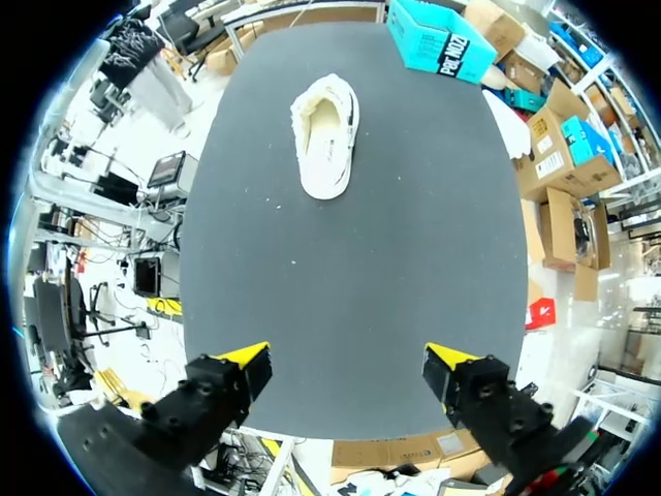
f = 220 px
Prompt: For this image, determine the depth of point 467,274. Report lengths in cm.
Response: 32.9 cm

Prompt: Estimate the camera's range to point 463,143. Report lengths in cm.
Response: 34.8 cm

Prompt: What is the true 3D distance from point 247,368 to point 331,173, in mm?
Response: 302 mm

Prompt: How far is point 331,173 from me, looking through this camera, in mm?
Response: 318 mm

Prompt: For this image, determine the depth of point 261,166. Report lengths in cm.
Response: 34.6 cm

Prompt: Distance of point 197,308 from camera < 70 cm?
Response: yep

